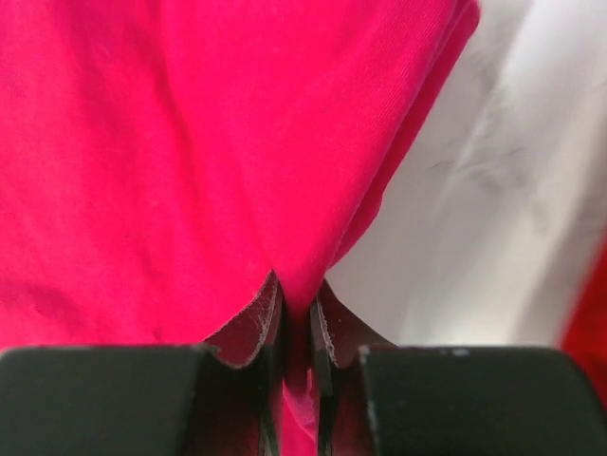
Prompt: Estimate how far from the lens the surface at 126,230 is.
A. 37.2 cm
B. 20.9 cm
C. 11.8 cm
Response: B

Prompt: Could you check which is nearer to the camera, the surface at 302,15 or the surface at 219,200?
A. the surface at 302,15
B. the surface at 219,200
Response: A

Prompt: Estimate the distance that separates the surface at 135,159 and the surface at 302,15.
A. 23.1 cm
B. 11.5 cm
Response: B

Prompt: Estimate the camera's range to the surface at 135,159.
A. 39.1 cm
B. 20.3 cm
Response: B

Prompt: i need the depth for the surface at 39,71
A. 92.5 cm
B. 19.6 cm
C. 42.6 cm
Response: B

